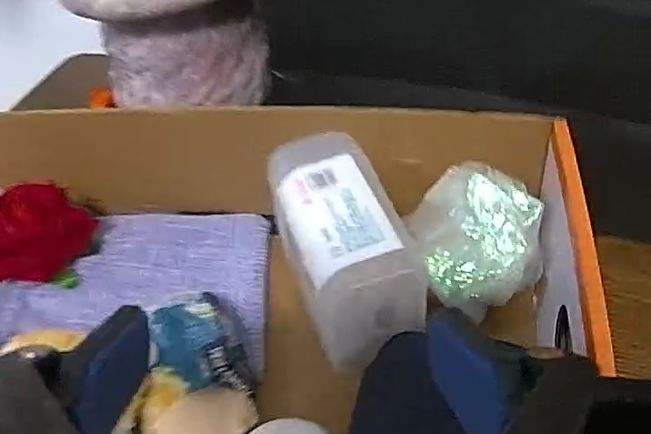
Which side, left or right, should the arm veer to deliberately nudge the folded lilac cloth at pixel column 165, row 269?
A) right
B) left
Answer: B)
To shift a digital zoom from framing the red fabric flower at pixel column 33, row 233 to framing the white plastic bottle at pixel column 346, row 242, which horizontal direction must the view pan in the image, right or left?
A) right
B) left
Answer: A)
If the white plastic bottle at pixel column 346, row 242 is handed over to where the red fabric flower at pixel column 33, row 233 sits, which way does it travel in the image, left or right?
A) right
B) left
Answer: B)
